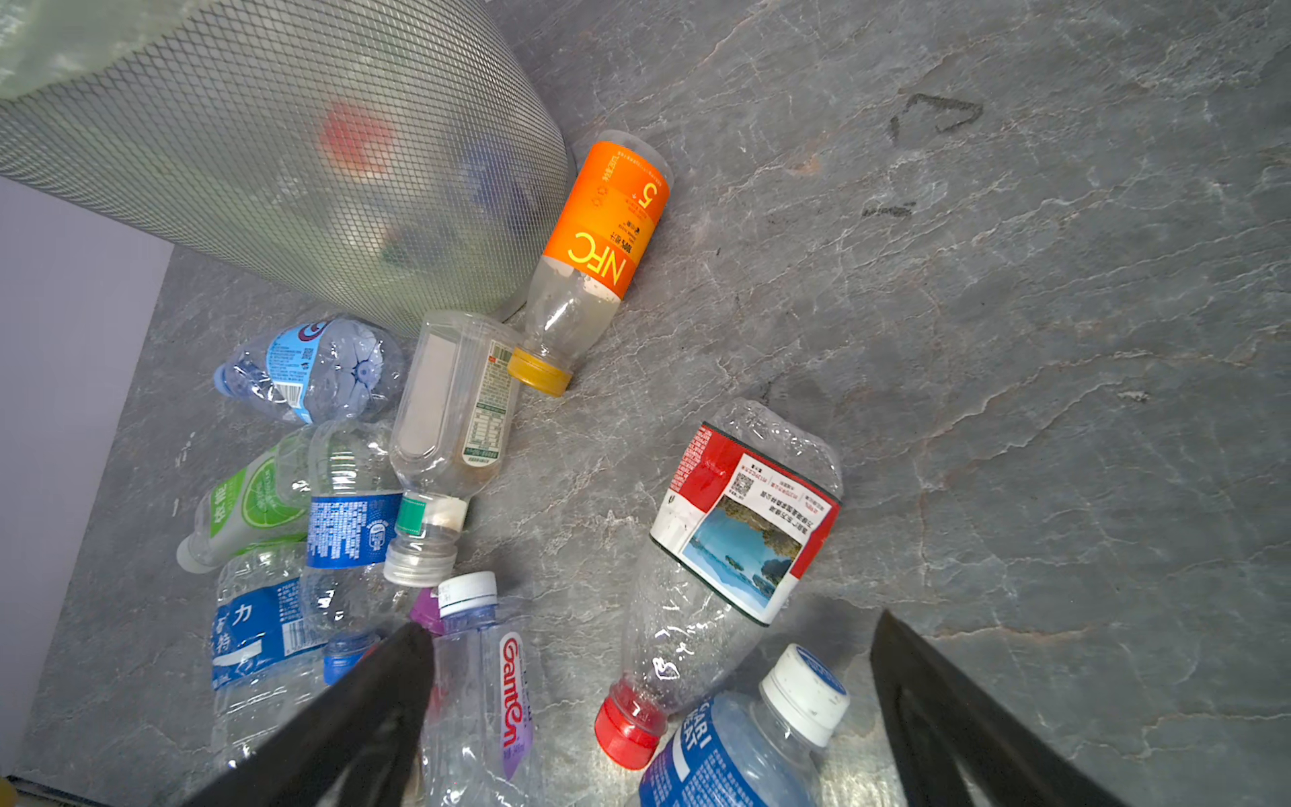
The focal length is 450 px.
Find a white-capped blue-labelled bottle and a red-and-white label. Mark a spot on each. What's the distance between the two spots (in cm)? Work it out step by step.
White-capped blue-labelled bottle: pixel (737, 754), depth ≈ 17.9 cm
Red-and-white label: pixel (746, 516), depth ≈ 21.6 cm
Difference in the image plane ≈ 7.9 cm
Depth difference = 21.6 - 17.9 = 3.7 cm
Straight-line distance = √(difference in the image plane² + depth difference²) = √(7.9² + 3.7²) = 8.7 cm
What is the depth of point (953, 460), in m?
0.226
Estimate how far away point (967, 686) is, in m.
0.072
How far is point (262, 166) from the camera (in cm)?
19.9
